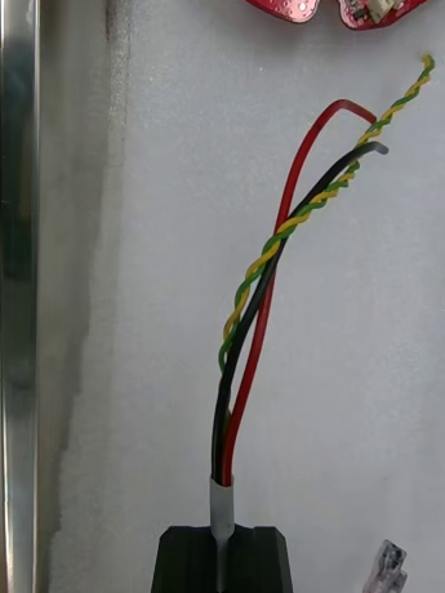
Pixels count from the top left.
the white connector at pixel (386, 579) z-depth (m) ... 0.169
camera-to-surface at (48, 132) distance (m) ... 0.142
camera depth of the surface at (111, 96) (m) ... 0.155
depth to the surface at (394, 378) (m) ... 0.160
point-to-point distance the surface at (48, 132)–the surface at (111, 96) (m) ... 0.025
